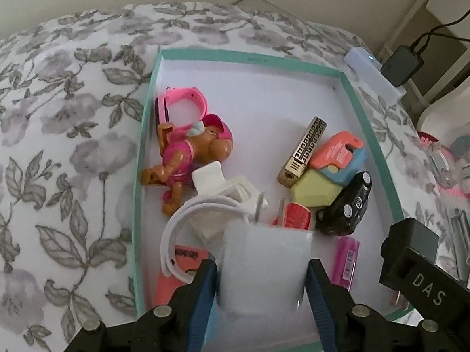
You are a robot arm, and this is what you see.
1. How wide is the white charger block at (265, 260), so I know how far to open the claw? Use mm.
38
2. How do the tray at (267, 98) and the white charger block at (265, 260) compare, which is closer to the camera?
white charger block
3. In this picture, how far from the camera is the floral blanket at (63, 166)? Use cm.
16.8
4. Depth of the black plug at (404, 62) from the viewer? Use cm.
27.0
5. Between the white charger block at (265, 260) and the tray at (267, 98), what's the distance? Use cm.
20.3
